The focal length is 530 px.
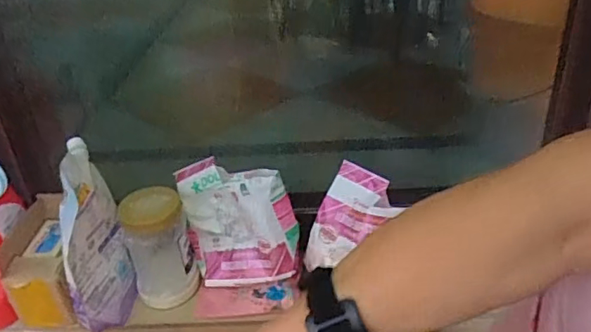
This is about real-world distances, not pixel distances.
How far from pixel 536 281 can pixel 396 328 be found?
0.09m

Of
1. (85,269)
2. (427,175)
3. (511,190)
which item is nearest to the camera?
(511,190)

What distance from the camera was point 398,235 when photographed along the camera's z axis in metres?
0.32

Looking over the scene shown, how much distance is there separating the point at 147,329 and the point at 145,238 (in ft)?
0.53

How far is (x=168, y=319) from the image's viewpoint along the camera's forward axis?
831 millimetres

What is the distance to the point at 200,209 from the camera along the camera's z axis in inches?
33.51

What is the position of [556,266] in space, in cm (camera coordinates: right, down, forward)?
(14.7, 5.6, 29.6)

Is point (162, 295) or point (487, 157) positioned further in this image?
point (487, 157)

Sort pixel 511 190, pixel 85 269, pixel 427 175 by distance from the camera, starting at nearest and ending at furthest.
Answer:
pixel 511 190, pixel 85 269, pixel 427 175

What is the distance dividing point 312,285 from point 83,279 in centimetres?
55.4

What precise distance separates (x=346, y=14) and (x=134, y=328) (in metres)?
1.69

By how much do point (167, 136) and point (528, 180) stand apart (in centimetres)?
106.3

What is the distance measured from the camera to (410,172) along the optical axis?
3.853ft

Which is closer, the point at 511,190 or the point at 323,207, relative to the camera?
the point at 511,190

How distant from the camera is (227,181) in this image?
31.85 inches

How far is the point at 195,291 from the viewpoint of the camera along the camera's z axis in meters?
0.85

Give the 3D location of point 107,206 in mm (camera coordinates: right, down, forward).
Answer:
(-297, 64, 830)

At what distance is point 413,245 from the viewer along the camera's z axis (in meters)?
0.31

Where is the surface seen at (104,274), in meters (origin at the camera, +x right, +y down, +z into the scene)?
(-0.296, 0.169, 0.816)

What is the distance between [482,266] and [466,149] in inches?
36.19

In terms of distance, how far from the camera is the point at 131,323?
83.7 centimetres

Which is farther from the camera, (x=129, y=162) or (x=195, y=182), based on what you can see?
(x=129, y=162)

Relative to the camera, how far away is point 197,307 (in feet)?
2.72
